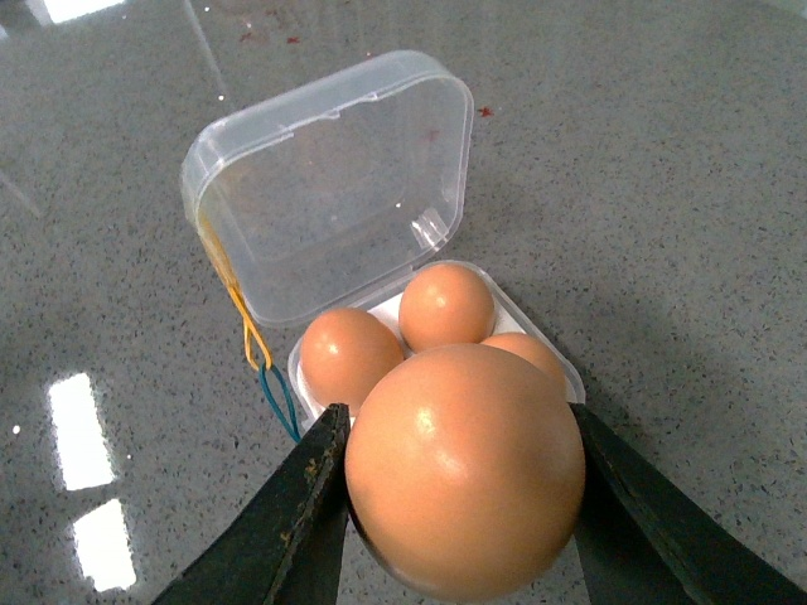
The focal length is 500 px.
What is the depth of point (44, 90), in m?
0.453
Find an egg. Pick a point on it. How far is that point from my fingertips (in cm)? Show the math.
Where the fingertips would meet: at (444, 421), depth: about 10.0 cm
Egg: at (467, 463), depth: about 7.3 cm
Ahead = object depth - fingertip depth = 7.3 - 10.0 = -2.7 cm
Right of the fingertips: about 0.1 cm
Down from the fingertips: about 0.0 cm
Straight-line distance = sqrt(ahead^2 + right^2 + down^2) = sqrt((-2.7)^2 + 0.1^2 + 0.0^2) = 2.7 cm
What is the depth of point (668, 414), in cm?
22.2
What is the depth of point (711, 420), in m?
0.218
